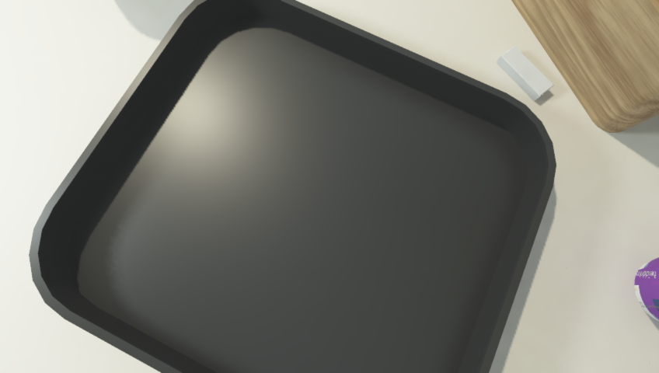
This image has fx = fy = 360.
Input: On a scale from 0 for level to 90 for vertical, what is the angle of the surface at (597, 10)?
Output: 90 deg
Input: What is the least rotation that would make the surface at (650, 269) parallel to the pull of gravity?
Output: 14 deg
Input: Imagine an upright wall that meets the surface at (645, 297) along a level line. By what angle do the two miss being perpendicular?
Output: 75 deg
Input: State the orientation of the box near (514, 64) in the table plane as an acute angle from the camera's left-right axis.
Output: 53 deg
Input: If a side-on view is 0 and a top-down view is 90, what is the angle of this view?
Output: 76 deg
